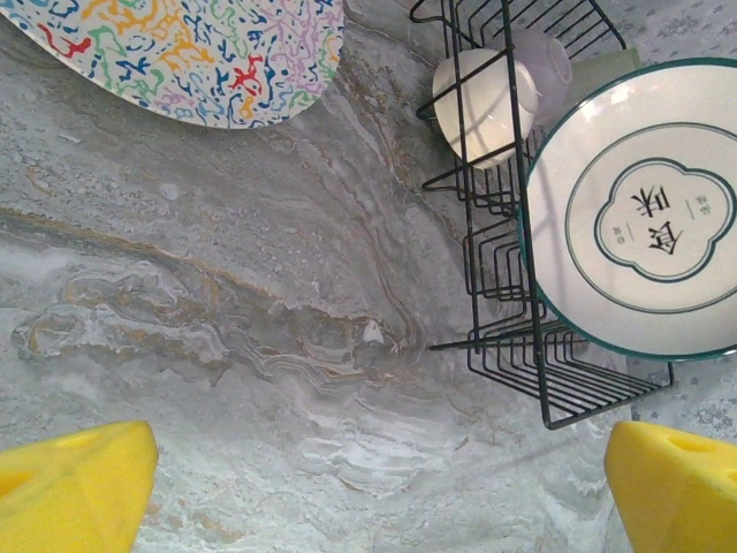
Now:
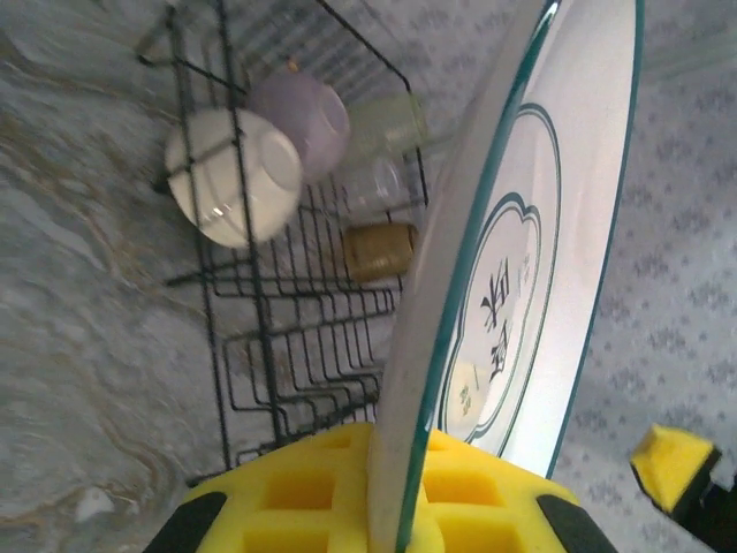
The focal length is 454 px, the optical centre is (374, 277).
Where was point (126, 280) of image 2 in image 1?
[397, 177]
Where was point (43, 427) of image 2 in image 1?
[348, 263]
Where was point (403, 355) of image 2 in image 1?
moved
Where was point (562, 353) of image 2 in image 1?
out of view
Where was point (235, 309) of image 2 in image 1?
[464, 224]
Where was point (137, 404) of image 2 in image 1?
[400, 272]
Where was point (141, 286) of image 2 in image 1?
[405, 184]
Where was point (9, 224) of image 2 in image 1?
[337, 117]
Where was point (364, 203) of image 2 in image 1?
hidden
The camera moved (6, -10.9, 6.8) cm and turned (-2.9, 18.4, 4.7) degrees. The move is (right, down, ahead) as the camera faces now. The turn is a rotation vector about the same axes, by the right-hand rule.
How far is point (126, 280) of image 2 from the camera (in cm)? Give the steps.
Match in image 1: (397, 177)
Lens distortion: small
With the camera's turn undone = (397, 177) rotated by (2.9, -18.4, -4.7) degrees = (238, 153)
Disparity in y = 153 - 280 = -127 px
Pixels from centre = 153 - 277 = -124 px
Depth = (focal length * move down - pixels from centre * move ahead) / disparity = (454 * (-10.9) - (-124) * 6.8) / (-127) = (-4948.6 - (-843.2)) / (-127) = -4105.4 / (-127) = 32.3 cm
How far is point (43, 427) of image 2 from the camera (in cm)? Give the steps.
Match in image 1: (348, 263)
Lens distortion: small
With the camera's turn undone = (348, 263) rotated by (2.9, -18.4, -4.7) degrees = (191, 247)
Disparity in y = 247 - 427 = -180 px
Pixels from centre = 247 - 277 = -30 px
Depth = (focal length * move down - pixels from centre * move ahead) / disparity = (454 * (-10.9) - (-30) * 6.8) / (-180) = (-4948.6 - (-204)) / (-180) = -4744.6 / (-180) = 26.4 cm
